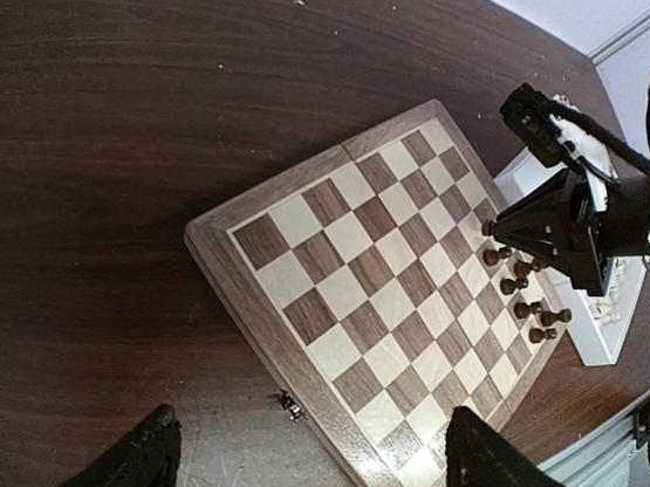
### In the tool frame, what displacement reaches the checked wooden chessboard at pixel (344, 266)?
2.1 cm to the right, 5.7 cm down and 18.5 cm forward

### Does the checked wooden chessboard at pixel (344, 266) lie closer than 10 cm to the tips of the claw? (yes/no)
no

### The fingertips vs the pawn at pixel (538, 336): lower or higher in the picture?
lower

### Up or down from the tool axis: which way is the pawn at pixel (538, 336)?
down

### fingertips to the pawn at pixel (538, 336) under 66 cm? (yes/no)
yes

